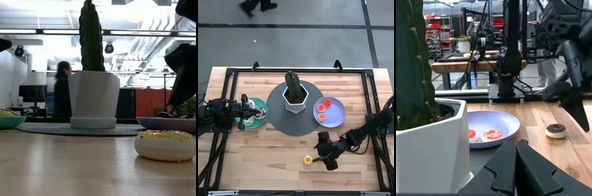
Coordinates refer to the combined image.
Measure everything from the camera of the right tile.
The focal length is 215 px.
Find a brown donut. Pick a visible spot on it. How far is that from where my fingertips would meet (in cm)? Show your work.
Where the fingertips would meet: at (517, 152), depth ≈ 11.0 cm
Brown donut: at (555, 131), depth ≈ 48.8 cm
Ahead = object depth - fingertip depth = 48.8 - 11.0 = 37.8 cm
Right of the fingertips ≈ 12.2 cm
Down from the fingertips ≈ 1.9 cm
Straight-line distance = sqrt(ahead^2 + right^2 + down^2) = sqrt(37.8^2 + 12.2^2 + 1.9^2) = 39.8 cm
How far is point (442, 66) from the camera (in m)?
1.45
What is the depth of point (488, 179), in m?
0.07
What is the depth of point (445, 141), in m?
0.27
